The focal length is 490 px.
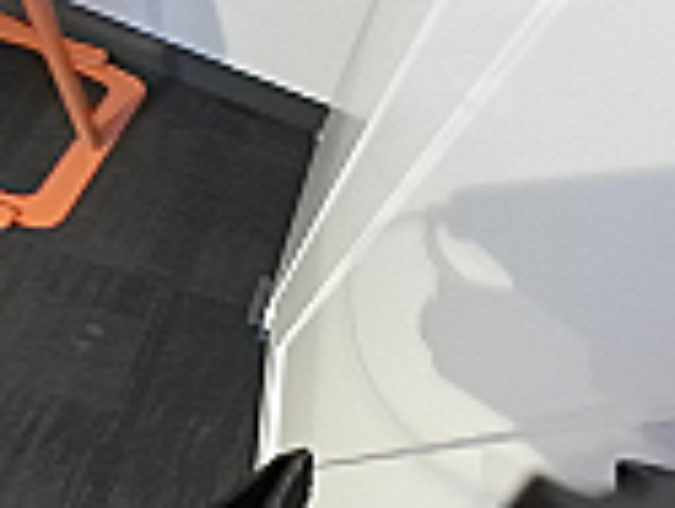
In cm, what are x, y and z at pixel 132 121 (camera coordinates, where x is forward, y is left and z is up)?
(110.2, 44.7, 29.0)

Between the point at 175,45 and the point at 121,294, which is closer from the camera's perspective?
the point at 121,294

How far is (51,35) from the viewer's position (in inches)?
30.46

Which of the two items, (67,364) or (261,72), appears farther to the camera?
(261,72)

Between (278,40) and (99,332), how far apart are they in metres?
0.680

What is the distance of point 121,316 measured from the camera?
3.001 ft

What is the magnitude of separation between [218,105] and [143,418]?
730 mm

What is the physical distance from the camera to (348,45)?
1.015 m

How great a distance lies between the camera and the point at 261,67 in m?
1.111

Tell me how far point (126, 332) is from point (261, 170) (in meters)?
0.469

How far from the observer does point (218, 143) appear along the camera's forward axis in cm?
114.8

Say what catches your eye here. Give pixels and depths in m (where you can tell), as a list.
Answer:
- dark carpet [89, 305]: 0.905 m
- white door panel [634, 164]

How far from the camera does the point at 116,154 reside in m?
1.056

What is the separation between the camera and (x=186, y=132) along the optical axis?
1.135m

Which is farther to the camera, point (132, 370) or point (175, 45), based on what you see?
point (175, 45)

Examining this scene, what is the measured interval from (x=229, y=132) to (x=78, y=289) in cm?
48.8

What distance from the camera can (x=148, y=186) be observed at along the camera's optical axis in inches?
41.21

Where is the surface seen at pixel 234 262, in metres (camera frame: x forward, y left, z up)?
(1.030, 0.212, -0.018)
